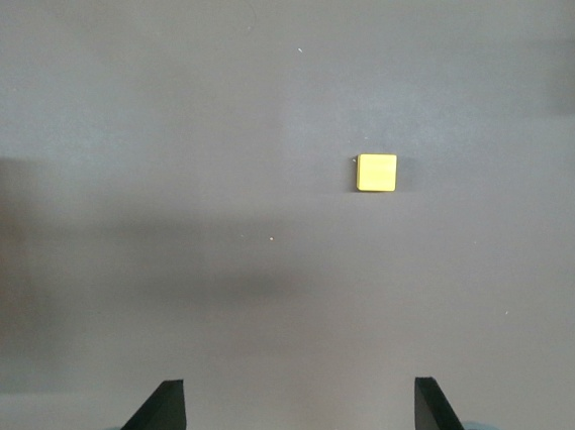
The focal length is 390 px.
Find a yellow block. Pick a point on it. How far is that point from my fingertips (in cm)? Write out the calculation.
Where the fingertips would meet: pixel (300, 386), depth ≈ 16.4 cm
Yellow block: pixel (376, 169), depth ≈ 54.2 cm
Ahead = object depth − fingertip depth = 54.2 − 16.4 = 37.8 cm
Right of the fingertips ≈ 8.1 cm
Down from the fingertips ≈ -16.3 cm
Straight-line distance = √(ahead² + right² + down²) = √(37.8² + 8.1² + (-16.3)²) = 42.0 cm
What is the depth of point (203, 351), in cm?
64.6
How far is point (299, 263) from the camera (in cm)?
61.4
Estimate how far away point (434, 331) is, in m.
0.633
